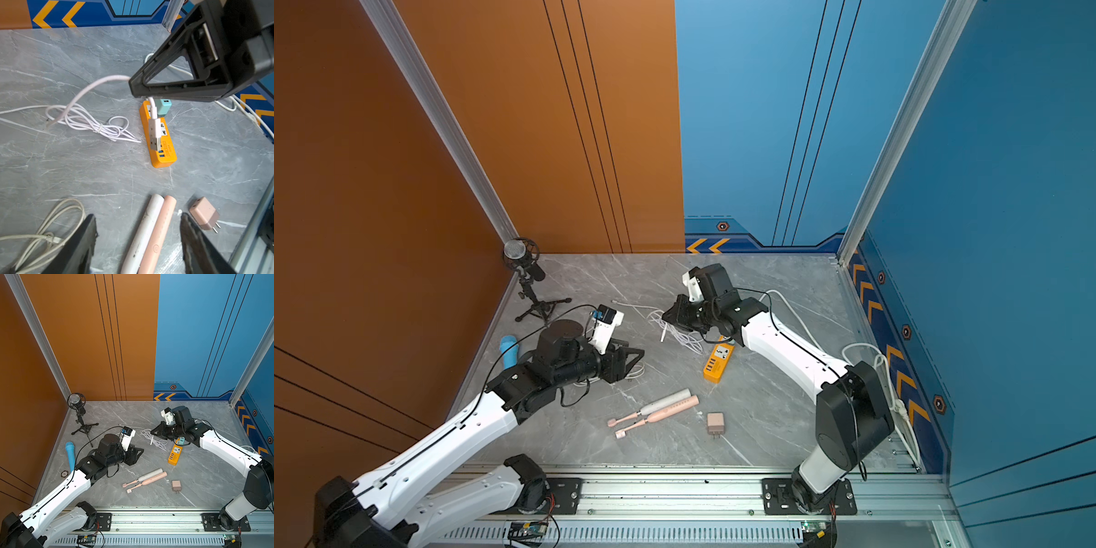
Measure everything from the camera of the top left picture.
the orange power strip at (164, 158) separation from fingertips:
0.240 m
